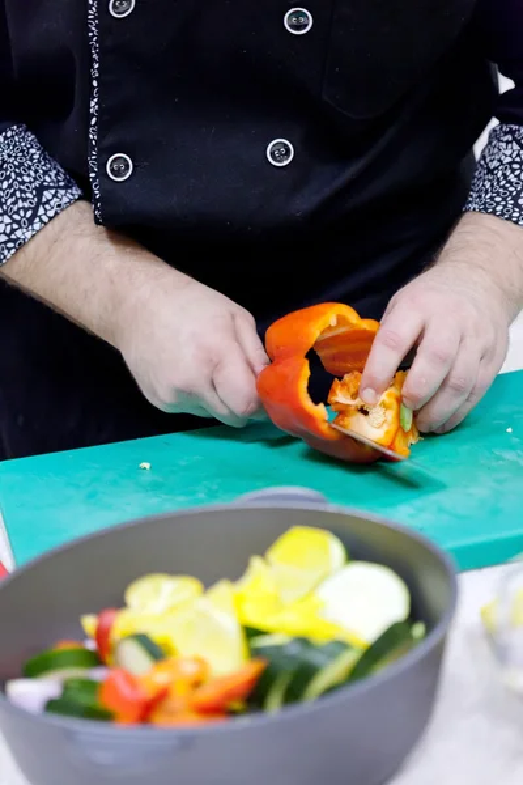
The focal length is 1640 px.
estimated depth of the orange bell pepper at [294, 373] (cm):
96.9
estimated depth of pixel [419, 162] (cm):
112.3
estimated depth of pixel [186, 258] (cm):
110.9
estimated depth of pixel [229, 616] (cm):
63.9
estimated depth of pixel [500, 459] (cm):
98.1
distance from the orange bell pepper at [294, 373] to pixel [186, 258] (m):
0.176
